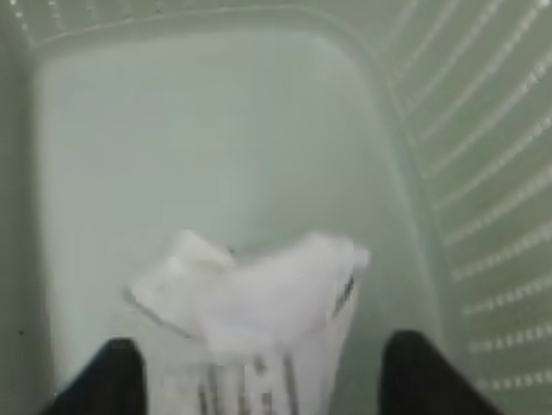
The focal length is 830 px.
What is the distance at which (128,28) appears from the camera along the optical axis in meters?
0.241

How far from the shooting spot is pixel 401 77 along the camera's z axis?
0.785 ft

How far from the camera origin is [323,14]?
9.78 inches

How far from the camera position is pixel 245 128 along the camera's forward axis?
0.790 ft

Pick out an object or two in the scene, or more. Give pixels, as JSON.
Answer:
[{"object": "printed waste paper", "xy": [247, 300]}]

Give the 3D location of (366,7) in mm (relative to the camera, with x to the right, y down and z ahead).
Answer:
(26, -57, 242)

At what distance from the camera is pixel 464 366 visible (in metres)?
0.228

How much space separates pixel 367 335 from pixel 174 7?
0.108 metres

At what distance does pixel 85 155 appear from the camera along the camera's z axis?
234 millimetres

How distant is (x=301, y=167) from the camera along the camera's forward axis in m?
0.240

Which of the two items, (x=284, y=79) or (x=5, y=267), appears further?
(x=284, y=79)

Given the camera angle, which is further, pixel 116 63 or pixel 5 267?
pixel 116 63

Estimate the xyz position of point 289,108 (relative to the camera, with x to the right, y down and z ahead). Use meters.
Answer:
(0.004, -0.029, 0.244)

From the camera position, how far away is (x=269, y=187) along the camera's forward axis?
0.777ft

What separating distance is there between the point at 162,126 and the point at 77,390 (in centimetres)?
14.5

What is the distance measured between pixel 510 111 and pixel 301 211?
0.065 m

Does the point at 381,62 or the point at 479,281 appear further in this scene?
the point at 381,62

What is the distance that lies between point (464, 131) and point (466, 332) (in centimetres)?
5.5
